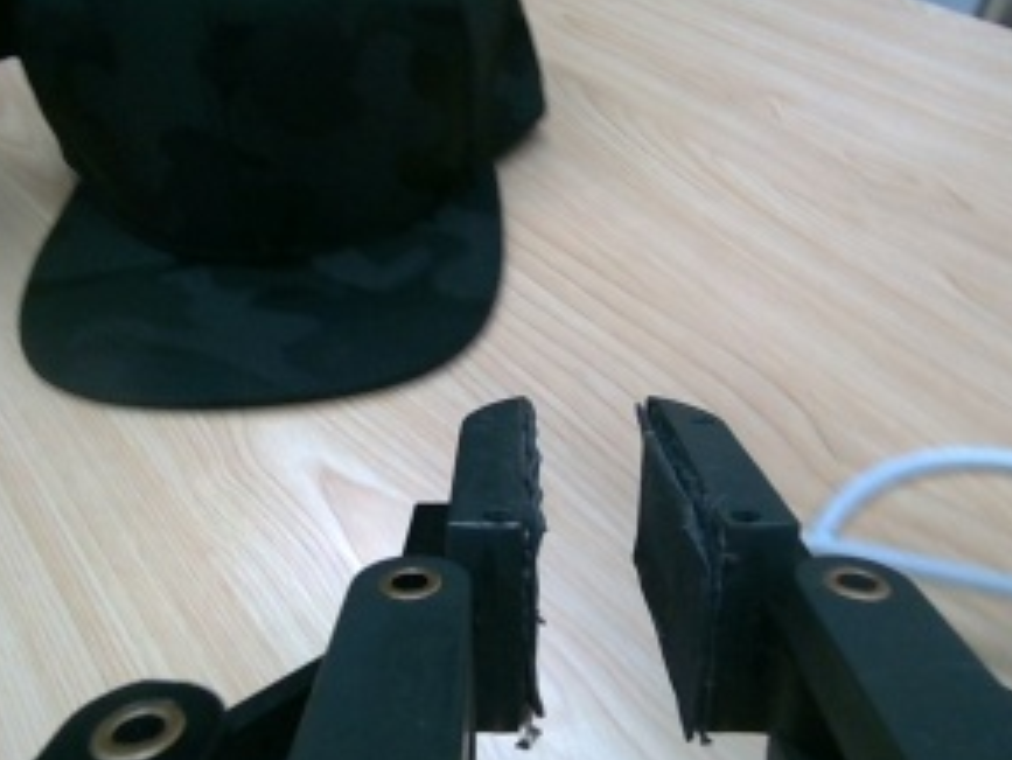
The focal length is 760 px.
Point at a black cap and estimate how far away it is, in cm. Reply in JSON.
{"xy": [267, 271], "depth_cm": 29.0}
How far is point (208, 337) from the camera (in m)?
0.267
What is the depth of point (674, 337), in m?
0.271
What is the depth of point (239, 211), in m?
0.277
